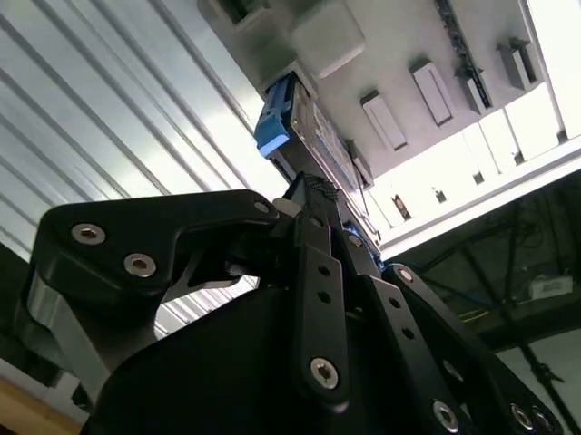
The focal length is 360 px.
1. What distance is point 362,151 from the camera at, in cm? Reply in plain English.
The z-distance from the camera to point 362,151 is 34 cm.
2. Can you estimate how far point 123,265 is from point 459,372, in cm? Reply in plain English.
As the crow flies, point 459,372 to point 123,265 is 9 cm.
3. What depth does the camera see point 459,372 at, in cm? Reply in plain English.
The distance between the lens and point 459,372 is 9 cm.
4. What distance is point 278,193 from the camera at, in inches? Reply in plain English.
The range from the camera to point 278,193 is 15 in.
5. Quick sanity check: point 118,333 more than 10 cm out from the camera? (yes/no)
no
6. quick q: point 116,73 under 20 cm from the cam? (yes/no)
no
